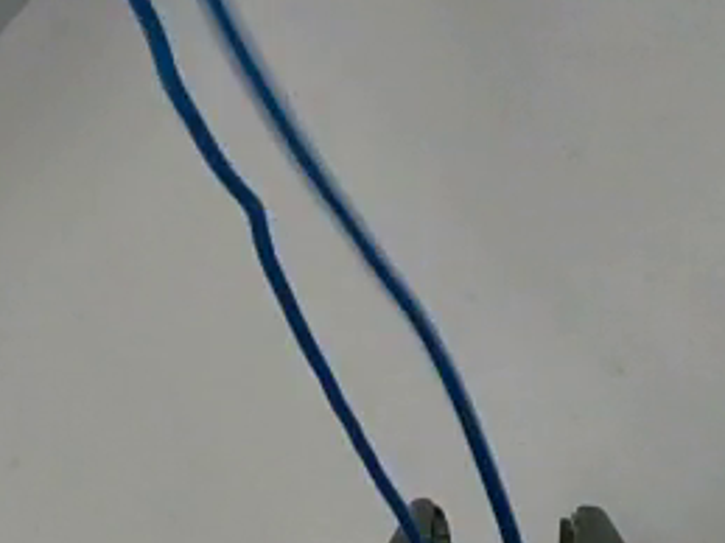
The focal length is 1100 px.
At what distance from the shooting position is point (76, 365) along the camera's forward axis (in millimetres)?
439

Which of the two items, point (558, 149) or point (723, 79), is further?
point (558, 149)

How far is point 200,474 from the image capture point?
0.369 meters

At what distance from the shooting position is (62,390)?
436mm

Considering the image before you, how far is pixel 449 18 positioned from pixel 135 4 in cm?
18.6

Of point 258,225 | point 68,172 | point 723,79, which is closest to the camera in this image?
point 723,79

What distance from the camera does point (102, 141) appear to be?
503 mm

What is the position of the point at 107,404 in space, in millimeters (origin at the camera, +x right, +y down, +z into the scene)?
(-92, 49, 416)

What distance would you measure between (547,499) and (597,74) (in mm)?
138

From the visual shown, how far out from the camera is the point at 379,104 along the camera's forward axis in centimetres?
40.0

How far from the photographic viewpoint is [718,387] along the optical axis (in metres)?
0.268

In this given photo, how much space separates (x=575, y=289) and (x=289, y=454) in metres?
0.106

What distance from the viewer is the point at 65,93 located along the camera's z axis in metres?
0.544

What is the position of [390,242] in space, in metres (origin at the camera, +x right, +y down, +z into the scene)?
(0.010, -0.009, 0.365)

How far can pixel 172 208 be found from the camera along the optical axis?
1.474ft

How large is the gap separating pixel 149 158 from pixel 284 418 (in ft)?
0.532

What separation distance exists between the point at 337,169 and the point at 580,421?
14.9 cm

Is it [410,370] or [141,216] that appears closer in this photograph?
[410,370]

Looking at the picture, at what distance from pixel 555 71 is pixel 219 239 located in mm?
142

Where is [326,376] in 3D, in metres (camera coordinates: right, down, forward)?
(-0.011, 0.033, 0.350)

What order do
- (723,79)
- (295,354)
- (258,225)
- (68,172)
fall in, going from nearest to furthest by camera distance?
1. (723,79)
2. (295,354)
3. (258,225)
4. (68,172)

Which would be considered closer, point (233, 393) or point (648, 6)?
point (648, 6)

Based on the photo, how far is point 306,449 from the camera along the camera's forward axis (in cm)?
34.4
